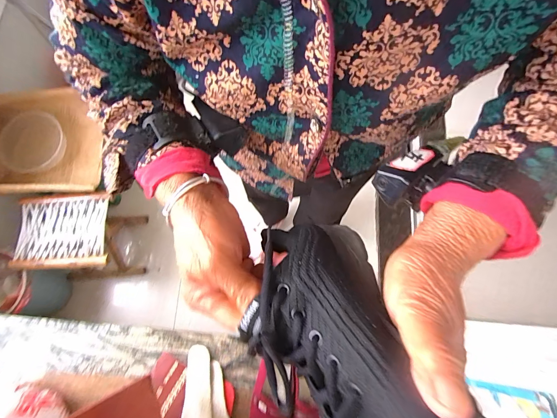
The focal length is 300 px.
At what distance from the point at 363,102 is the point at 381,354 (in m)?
0.17

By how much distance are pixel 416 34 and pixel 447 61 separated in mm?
34

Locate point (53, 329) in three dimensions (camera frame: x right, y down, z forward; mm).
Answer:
(-560, 301, 687)

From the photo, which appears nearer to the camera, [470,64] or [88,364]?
[470,64]

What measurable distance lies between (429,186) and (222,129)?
18.3 cm

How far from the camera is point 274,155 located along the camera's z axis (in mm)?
320

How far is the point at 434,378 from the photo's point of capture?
0.13 meters

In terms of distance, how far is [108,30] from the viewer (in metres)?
0.23

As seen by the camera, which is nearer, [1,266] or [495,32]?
[495,32]

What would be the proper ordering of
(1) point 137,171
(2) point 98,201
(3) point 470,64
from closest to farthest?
(3) point 470,64 < (1) point 137,171 < (2) point 98,201

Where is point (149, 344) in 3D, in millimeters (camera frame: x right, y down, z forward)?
(-316, 331, 688)

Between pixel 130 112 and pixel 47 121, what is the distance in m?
1.27

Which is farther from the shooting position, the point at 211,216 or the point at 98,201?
the point at 98,201

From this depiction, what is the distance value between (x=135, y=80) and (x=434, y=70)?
0.814 ft

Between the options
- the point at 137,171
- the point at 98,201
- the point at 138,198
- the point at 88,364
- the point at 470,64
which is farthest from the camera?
the point at 138,198

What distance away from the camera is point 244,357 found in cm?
68.3

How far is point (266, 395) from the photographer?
0.61m

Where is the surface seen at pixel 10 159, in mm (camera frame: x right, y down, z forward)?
(-1002, -183, 1067)

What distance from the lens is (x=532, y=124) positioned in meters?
0.23

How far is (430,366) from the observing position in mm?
136

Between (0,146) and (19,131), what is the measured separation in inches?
3.76

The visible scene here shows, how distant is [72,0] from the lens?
21.5 centimetres

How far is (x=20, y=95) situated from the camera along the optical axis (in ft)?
3.65
